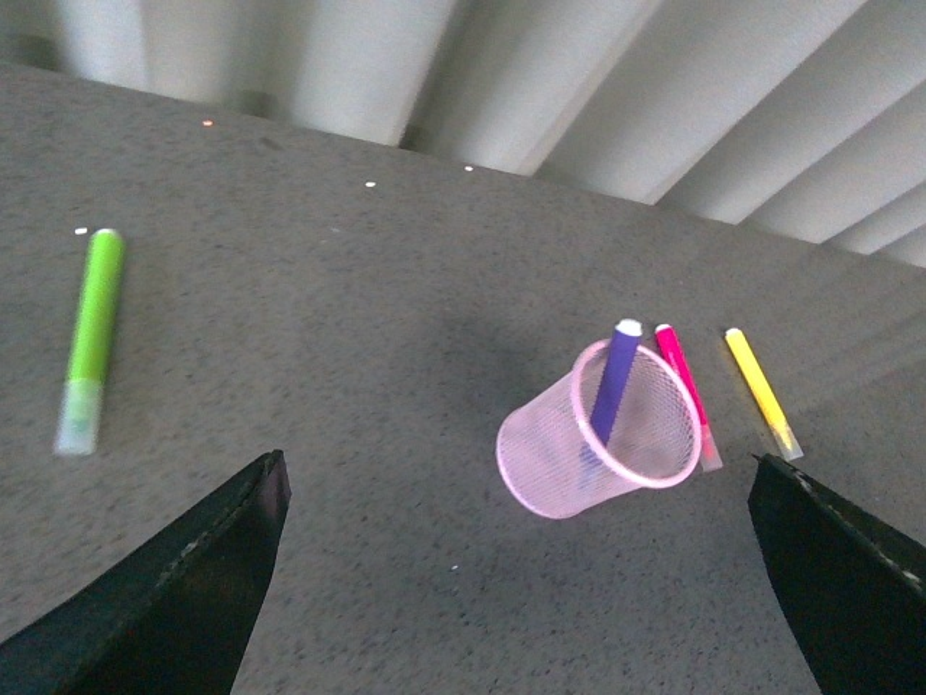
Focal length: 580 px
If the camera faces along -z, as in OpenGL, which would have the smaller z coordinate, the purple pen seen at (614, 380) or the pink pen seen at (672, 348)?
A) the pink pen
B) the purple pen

A

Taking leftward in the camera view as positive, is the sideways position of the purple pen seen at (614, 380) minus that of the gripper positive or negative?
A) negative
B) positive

A

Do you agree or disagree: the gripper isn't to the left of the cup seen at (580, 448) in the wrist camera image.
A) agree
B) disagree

B

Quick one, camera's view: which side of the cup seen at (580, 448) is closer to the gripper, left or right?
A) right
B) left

B

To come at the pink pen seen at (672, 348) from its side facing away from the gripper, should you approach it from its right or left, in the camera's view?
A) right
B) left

A

